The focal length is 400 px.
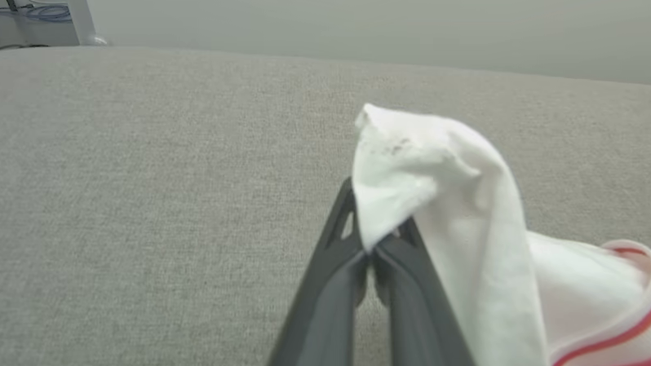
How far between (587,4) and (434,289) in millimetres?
682

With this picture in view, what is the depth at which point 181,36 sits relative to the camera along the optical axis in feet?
2.002

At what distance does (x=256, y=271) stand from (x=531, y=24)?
1.958 ft

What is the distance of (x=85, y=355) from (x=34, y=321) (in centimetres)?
3.0

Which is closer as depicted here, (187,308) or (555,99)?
(187,308)

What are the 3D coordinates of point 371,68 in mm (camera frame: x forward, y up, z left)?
(372, 109, -44)

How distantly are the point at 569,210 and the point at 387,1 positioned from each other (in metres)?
0.433

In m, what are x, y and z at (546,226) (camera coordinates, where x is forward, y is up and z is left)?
(0.231, -0.026, -0.133)

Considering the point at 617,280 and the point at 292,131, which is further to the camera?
the point at 292,131

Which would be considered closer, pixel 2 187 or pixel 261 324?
pixel 261 324

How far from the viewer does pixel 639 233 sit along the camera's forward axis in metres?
0.232

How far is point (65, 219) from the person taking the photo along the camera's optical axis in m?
0.217

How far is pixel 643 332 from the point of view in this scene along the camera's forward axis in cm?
11.8

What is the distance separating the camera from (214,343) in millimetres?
176

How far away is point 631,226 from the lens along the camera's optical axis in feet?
0.776

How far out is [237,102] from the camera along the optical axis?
304 millimetres

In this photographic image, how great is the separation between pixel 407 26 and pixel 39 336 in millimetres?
570

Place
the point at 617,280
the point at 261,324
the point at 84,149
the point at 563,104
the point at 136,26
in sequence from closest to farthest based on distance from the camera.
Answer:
1. the point at 617,280
2. the point at 261,324
3. the point at 84,149
4. the point at 563,104
5. the point at 136,26

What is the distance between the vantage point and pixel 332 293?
72mm

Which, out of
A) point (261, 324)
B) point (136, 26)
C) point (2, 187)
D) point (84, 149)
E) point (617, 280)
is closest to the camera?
point (617, 280)

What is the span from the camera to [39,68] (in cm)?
33.5

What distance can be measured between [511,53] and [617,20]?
0.547 ft

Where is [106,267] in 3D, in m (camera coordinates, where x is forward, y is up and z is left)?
(0.197, -0.040, 0.104)
